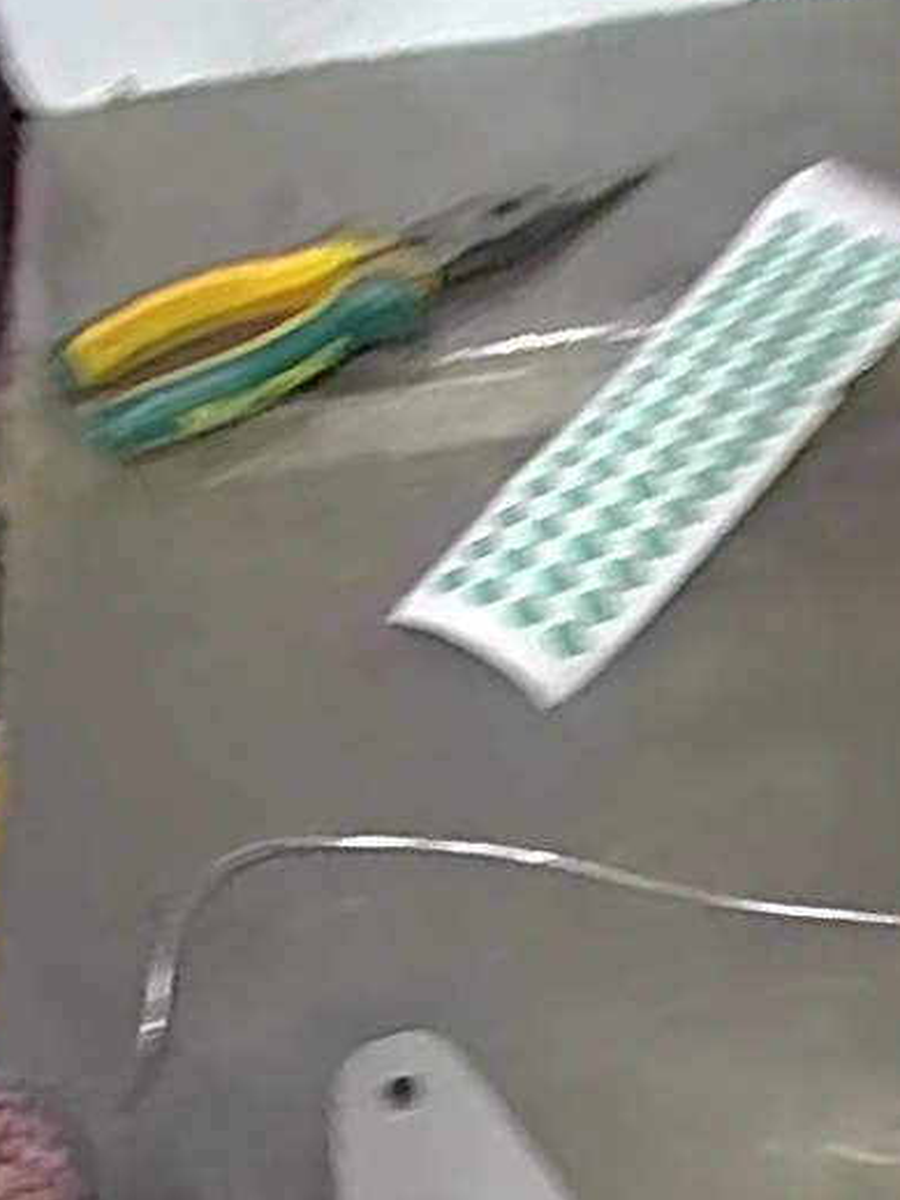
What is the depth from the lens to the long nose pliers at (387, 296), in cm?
45.1
